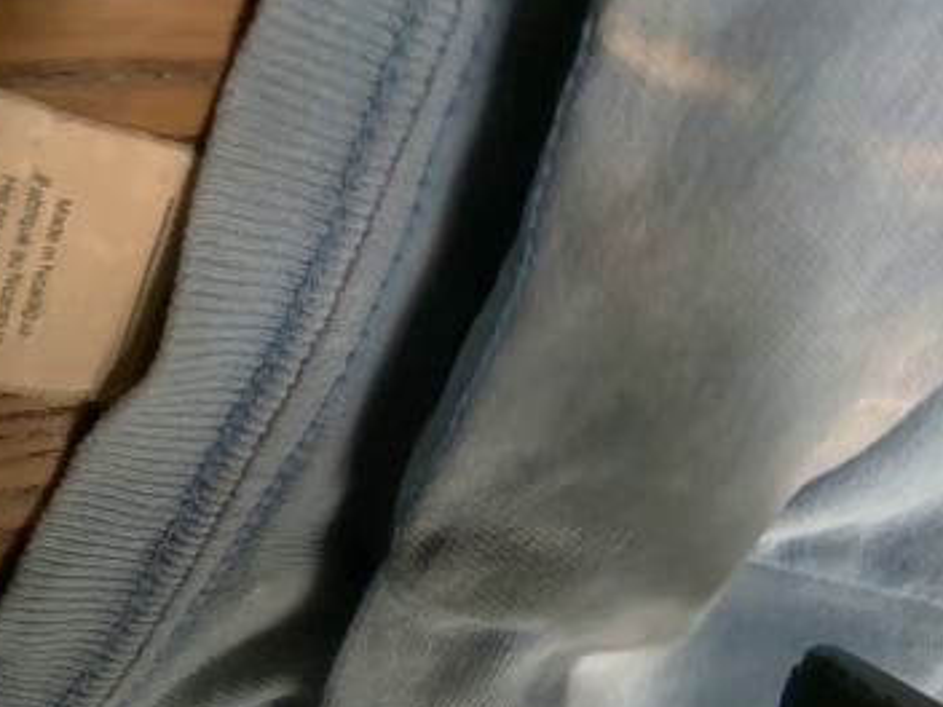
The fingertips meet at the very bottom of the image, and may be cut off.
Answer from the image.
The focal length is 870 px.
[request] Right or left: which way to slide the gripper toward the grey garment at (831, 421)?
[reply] right
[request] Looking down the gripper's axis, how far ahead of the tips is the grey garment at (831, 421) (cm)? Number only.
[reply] 1.0
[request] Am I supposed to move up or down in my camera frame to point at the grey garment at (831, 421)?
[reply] up
